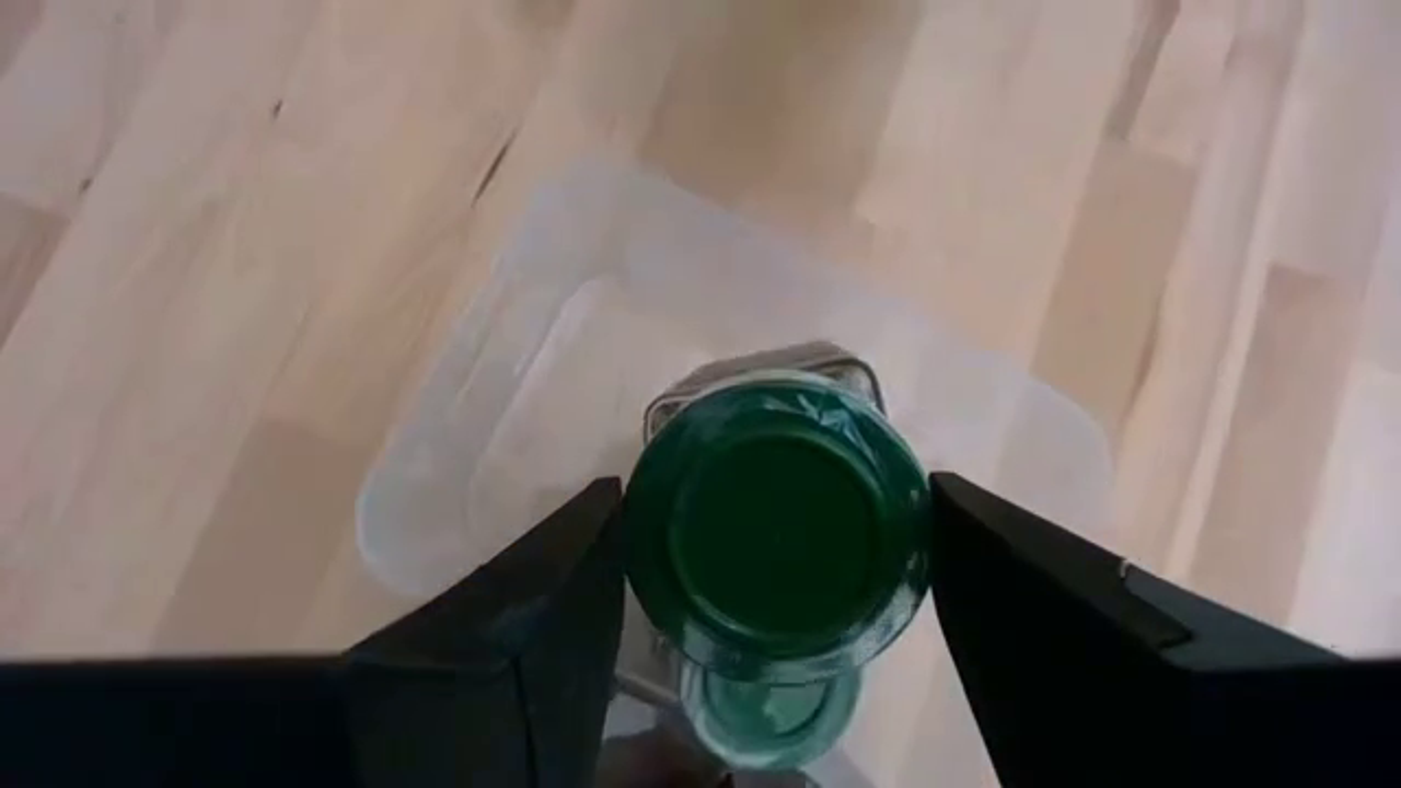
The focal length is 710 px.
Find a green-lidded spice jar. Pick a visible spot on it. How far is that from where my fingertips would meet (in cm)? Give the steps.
Where the fingertips would meet: pixel (770, 516), depth: about 10.9 cm
Green-lidded spice jar: pixel (776, 502), depth: about 9.5 cm
Ahead = object depth - fingertip depth = 9.5 - 10.9 = -1.4 cm
Right of the fingertips: about -0.1 cm
Down from the fingertips: about -0.4 cm
Straight-line distance = sqrt(ahead^2 + right^2 + down^2) = sqrt((-1.4)^2 + (-0.1)^2 + (-0.4)^2) = 1.5 cm
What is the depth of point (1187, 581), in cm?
29.9
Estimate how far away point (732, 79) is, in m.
0.305
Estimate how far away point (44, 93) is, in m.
0.272
